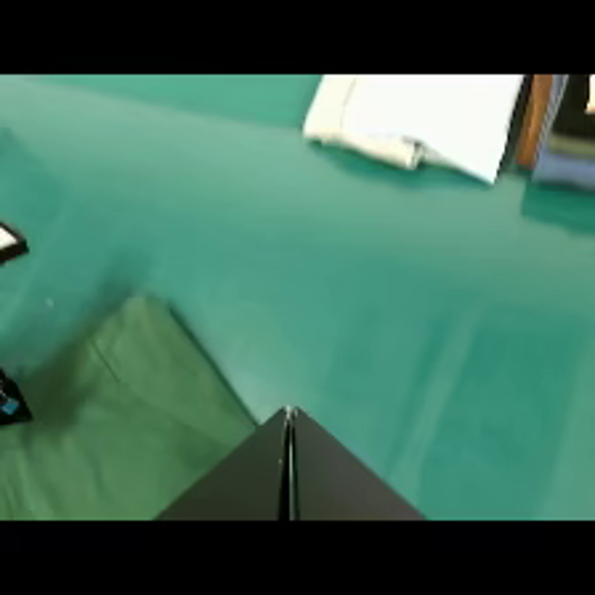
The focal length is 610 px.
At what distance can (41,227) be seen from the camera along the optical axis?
68.2cm

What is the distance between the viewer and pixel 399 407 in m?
0.54

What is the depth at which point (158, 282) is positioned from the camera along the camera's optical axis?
2.073 feet

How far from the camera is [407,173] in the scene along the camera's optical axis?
62.3 centimetres

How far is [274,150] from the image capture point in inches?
26.08

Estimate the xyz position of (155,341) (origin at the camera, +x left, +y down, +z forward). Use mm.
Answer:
(101, 11, 599)

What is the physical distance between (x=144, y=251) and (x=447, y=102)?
0.34 m

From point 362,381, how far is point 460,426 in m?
0.09

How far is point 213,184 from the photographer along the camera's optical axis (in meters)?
0.66

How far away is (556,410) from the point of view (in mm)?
521

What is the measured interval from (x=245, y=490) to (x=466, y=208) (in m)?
0.55

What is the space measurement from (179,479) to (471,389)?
273 mm

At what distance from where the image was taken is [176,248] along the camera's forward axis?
25.28 inches

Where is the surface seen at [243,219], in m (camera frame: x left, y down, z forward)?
(0.016, -0.117, 0.639)

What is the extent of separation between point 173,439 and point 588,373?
1.212ft

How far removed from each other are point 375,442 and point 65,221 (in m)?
0.41

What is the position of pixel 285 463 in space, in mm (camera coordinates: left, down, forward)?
(-6, 31, 142)

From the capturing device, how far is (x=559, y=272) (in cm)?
56.1
